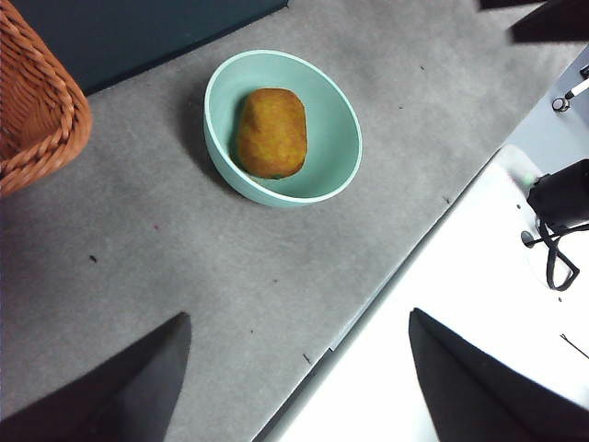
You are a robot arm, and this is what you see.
gripper-frame offset to the bowl at (334, 137) - Right: 1.0 inches, up: 0.6 inches and forward: 9.3 inches.
left/right shift for the basket at (46, 117) - Left: 5.6 inches.
